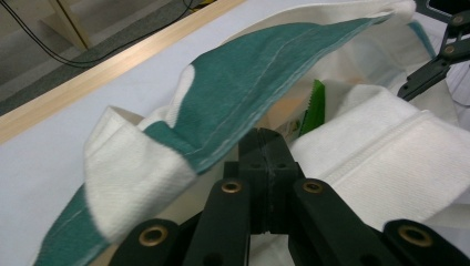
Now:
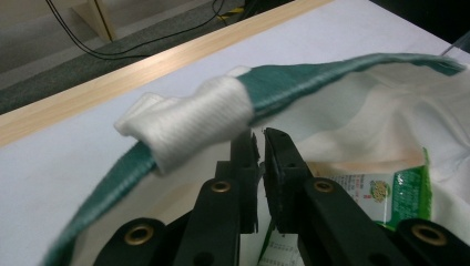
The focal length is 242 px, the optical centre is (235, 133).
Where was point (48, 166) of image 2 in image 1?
[36, 161]
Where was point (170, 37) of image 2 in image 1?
[145, 36]
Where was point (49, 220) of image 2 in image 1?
[43, 205]
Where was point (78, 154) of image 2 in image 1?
[62, 147]
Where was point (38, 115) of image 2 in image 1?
[20, 120]
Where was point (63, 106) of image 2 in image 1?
[43, 109]
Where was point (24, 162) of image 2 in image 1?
[13, 161]
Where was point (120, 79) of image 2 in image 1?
[93, 77]
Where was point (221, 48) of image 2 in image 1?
[184, 36]
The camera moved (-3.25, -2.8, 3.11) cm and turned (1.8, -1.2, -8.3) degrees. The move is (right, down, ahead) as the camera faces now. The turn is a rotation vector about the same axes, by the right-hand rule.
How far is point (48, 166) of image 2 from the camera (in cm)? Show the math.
In image 1: (36, 161)
Lens distortion: small
Without the rotation = (36, 161) rotated by (-1.8, 1.2, 8.3) degrees = (41, 140)
Parallax in y = 140 − 166 = -26 px
Pixels from centre = 140 − 133 = 7 px
Depth = (focal length × move down − pixels from centre × move ahead) ÷ parallax = (242 × (-2.8) − 7 × 3.11) ÷ (-26) = (-677.6 − 21.77) ÷ (-26) = -699.37 ÷ (-26) = 26.9 cm
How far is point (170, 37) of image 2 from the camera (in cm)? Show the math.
In image 1: (145, 36)
Lens distortion: small
Without the rotation = (145, 36) rotated by (-1.8, 1.2, 8.3) degrees = (166, 34)
Parallax in x = 166 − 170 = -4 px, too small to triangulate
Depth by eye ≈ 143.3 cm
